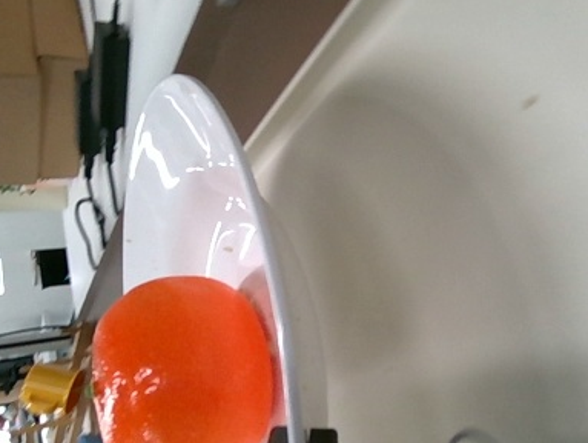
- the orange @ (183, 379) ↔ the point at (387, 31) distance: 144 mm
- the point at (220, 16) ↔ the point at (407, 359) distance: 267 mm
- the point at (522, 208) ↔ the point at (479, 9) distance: 63 mm
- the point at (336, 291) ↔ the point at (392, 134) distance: 78 mm
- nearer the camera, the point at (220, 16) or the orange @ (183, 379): the orange @ (183, 379)
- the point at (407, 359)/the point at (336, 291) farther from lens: the point at (336, 291)
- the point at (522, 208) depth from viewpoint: 169 mm
